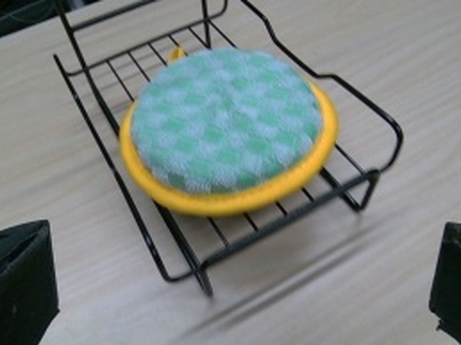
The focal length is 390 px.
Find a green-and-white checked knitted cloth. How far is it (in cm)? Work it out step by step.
Pixel: (227, 120)
Edge pixels: (144, 160), (302, 81)
Span in pixels = √((302 - 144)² + (160 - 81)²) = 177 px
Actual span ≈ 9.7 cm
Depth = focal length × actual span / span in pixels = 390 × 9.7 / 177 = 21.4 cm
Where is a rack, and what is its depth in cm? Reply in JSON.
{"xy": [111, 79], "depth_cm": 33.5}
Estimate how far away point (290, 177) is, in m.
0.191
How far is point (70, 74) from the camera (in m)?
0.288
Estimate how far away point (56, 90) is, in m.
0.337
